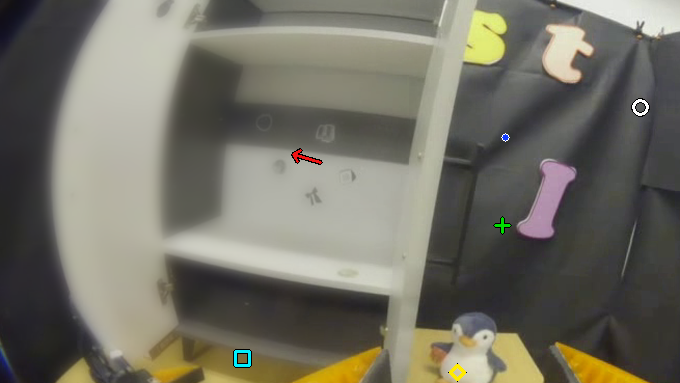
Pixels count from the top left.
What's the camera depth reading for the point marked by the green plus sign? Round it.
0.95 m
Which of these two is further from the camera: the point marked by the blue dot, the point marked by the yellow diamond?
the point marked by the blue dot
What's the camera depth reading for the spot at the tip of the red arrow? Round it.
0.80 m
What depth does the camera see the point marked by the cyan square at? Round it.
0.76 m
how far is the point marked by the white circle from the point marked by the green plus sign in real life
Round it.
0.71 m
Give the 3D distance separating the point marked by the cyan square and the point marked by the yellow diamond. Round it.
0.56 m
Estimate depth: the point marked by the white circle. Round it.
0.75 m
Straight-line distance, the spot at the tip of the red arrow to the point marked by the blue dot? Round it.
0.63 m
